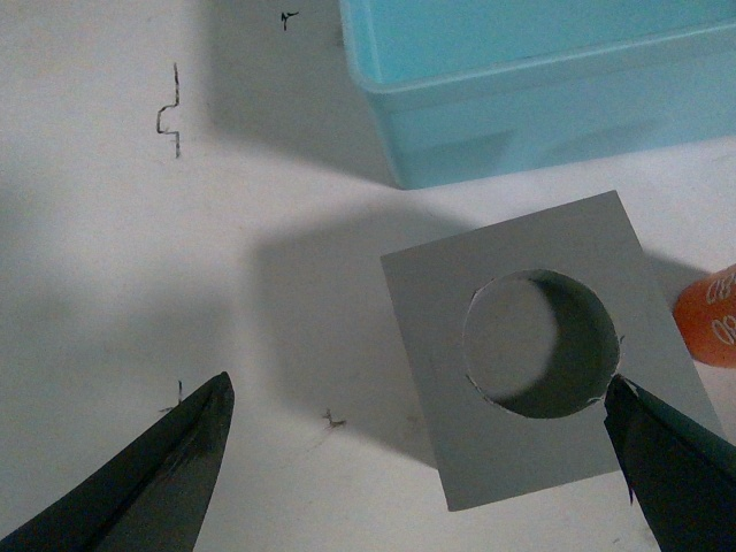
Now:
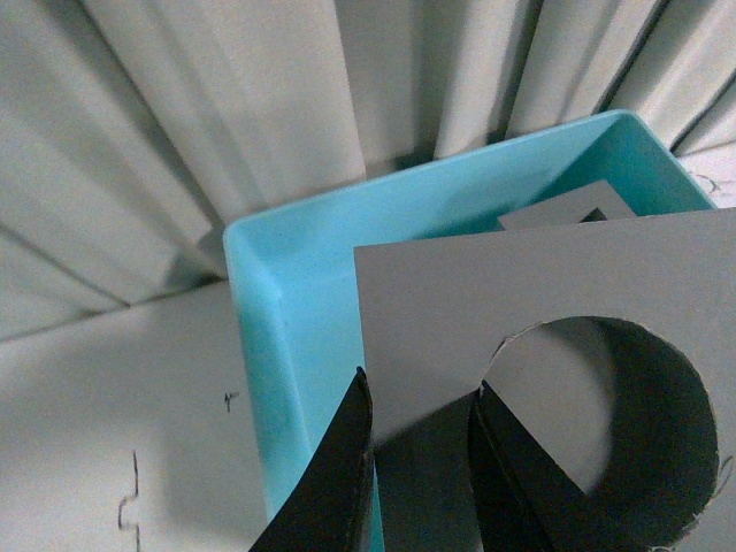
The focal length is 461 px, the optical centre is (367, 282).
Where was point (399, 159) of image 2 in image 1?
out of view
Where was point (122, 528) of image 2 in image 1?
[161, 132]
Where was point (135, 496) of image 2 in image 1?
[175, 104]
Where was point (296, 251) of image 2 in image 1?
out of view
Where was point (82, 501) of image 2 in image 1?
[119, 105]
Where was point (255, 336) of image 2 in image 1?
out of view
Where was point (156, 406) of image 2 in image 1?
[203, 20]
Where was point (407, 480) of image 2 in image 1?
moved
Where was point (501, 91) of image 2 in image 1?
out of view
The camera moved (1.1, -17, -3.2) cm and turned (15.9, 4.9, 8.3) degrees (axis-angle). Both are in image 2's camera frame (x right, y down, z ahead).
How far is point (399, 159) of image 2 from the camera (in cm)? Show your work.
Same point in image 1: out of view, so can't triangulate
Estimated depth ≈ 35.1 cm
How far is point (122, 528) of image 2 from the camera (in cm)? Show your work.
Same point in image 1: (161, 132)
Lens distortion: small
Without the rotation = (161, 132) rotated by (-15.9, -4.9, -8.3) degrees = (111, 295)
Shift in y = 295 - 528 = -233 px
Pixels from centre = 295 - 282 = 13 px
Depth = (focal length * move down - pixels from centre * move ahead) / shift = (461 * (-17) - 13 * (-3.2)) / (-233) = (-7837 - (-41.6)) / (-233) = -7795.4 / (-233) = 33.5 cm
